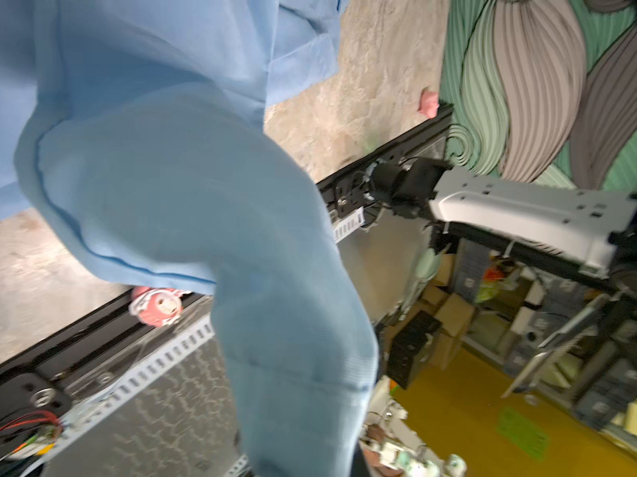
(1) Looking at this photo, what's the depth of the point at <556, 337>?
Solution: 54 cm.
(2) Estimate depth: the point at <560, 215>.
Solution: 28 cm.
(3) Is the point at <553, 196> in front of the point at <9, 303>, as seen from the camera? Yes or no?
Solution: No.
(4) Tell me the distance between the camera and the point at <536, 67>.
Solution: 52 cm.
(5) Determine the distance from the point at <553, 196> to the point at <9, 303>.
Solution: 54 cm.
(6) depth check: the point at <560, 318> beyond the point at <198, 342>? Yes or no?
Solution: Yes.
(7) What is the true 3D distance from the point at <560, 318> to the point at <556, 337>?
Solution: 13 cm.
